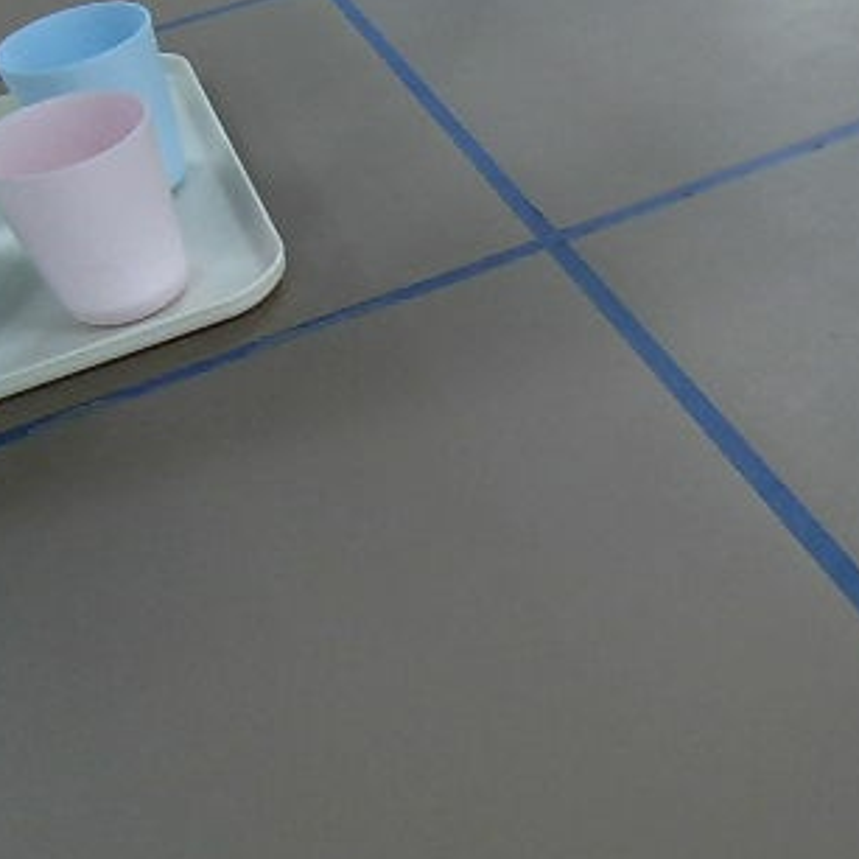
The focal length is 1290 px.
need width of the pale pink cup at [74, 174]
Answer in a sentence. My estimate is 6.5 cm.
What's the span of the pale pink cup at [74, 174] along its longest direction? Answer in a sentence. It's about 10.4 cm long.
